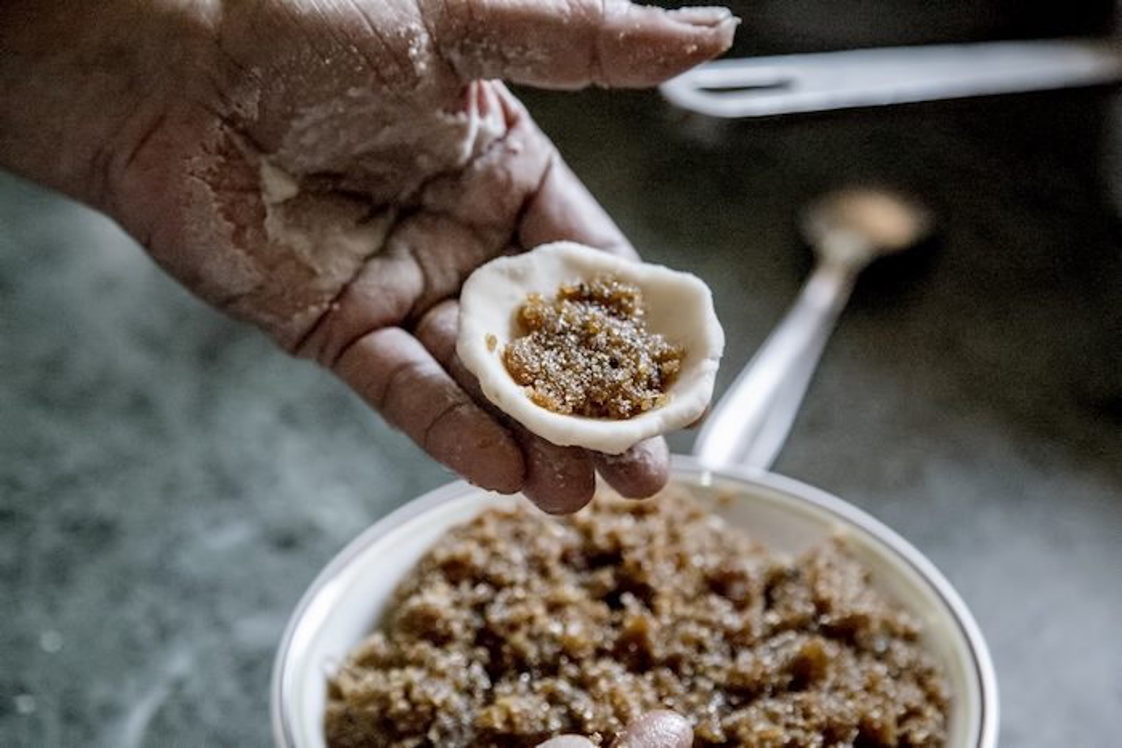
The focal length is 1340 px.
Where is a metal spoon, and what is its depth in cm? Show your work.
Location: (807, 322)
Edge pixels: (717, 466), (887, 191)
Size in the image = √((887 - 717)² + (466 - 191)²) = 323 px
Physical size ≈ 12.0 cm
Distance from the camera = focal length · physical size / size in the image = 1340 · 12.0 / 323 = 49.8 cm
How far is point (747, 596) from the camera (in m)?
0.365
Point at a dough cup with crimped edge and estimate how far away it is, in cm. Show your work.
Location: (664, 319)
Edge pixels: (462, 313), (715, 364)
Size in the image = √((715 - 462)² + (364 - 313)²) = 258 px
Physical size ≈ 6.7 cm
Distance from the camera = focal length · physical size / size in the image = 1340 · 6.7 / 258 = 34.8 cm
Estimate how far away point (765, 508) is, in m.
0.388
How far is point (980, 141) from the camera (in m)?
0.625
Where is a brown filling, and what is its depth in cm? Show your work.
Location: (592, 351)
Edge pixels: (512, 341), (677, 374)
Size in the image = √((677 - 512)² + (374 - 341)²) = 168 px
Physical size ≈ 4.2 cm
Distance from the camera = focal length · physical size / size in the image = 1340 · 4.2 / 168 = 33.5 cm
